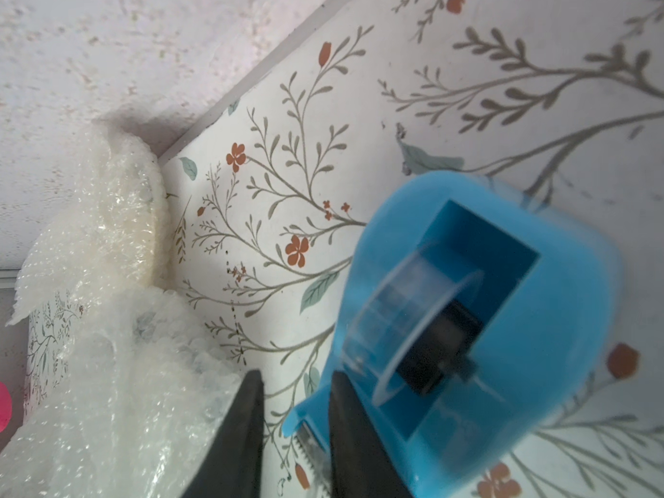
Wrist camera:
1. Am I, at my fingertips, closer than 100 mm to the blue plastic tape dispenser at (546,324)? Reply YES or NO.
YES.
